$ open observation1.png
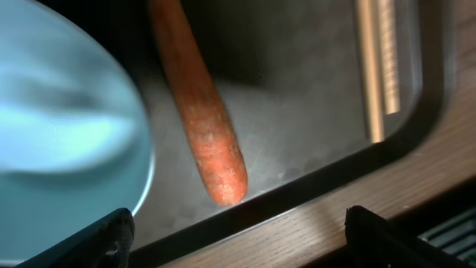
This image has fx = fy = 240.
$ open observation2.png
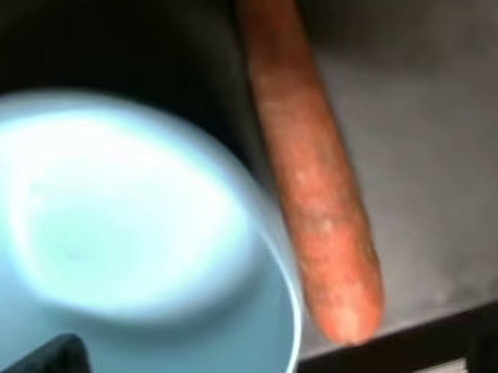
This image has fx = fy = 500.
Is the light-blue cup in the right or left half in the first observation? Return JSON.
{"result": "left"}
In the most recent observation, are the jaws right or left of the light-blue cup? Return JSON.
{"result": "right"}
